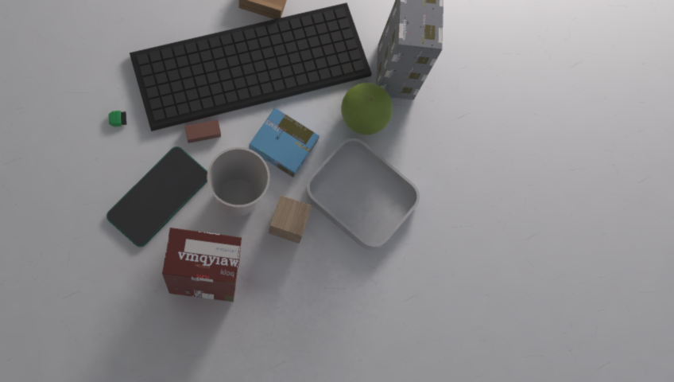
The tray at (x=362, y=193) appears at a camera distance of 1.34 m.
The box at (x=409, y=46) appears at a camera distance of 1.21 m.
The block at (x=289, y=219) appears at a camera distance of 1.26 m.
Point (x=319, y=111) appears at a camera distance of 1.37 m.
The cup at (x=238, y=180) appears at a camera distance of 1.31 m.
Point (x=462, y=173) appears at a camera distance of 1.37 m.
Seen from the camera, point (x=367, y=55) lies at a depth of 1.40 m.
By my estimate, point (x=393, y=171) is 1.34 m from the camera.
